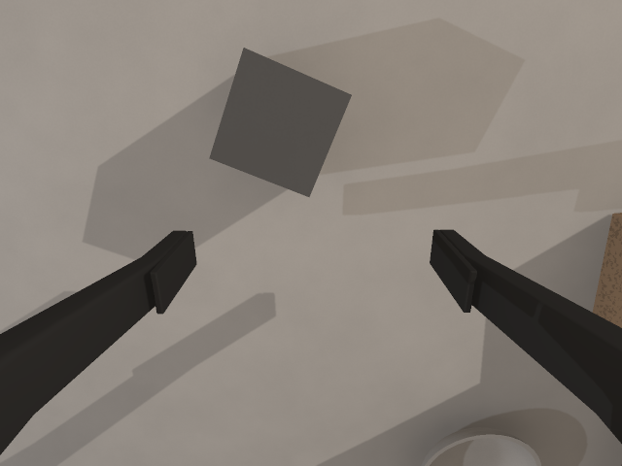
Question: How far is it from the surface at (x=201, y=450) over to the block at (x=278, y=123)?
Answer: 23.9 centimeters

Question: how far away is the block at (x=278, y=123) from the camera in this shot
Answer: 14.5 centimeters

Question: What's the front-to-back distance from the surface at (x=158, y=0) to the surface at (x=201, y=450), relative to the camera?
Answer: 9.5 centimeters

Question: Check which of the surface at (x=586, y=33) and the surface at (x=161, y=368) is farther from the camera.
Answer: the surface at (x=161, y=368)

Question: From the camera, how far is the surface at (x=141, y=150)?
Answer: 19.0 centimeters

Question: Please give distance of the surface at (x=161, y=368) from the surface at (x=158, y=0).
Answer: 20.6 centimeters

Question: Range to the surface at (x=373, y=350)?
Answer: 23.5 centimeters

